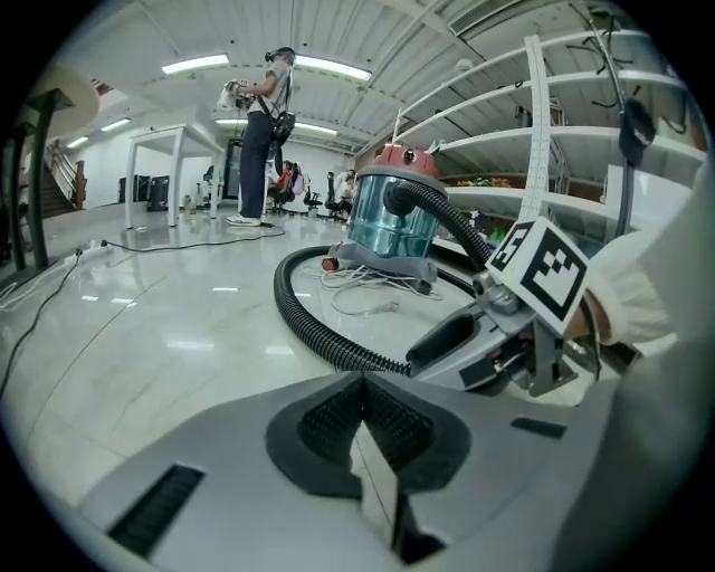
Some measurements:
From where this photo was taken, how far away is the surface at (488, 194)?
871 mm.
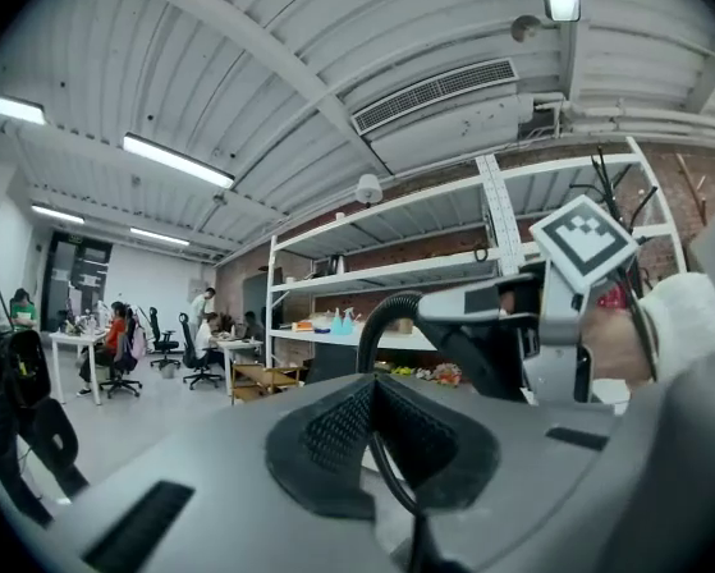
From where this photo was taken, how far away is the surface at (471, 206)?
1143 mm.
